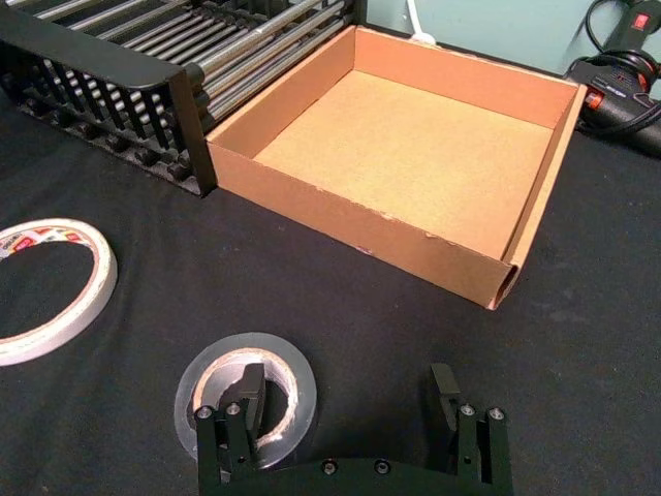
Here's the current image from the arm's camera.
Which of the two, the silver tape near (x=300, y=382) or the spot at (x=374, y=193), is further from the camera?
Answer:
spot at (x=374, y=193)
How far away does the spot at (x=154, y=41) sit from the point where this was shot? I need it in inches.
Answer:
15.7
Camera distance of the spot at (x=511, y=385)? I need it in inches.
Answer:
7.7
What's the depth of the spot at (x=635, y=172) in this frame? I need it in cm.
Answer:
29.8
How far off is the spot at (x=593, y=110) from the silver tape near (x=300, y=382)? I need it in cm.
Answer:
30.8
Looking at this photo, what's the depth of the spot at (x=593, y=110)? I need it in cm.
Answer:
31.6
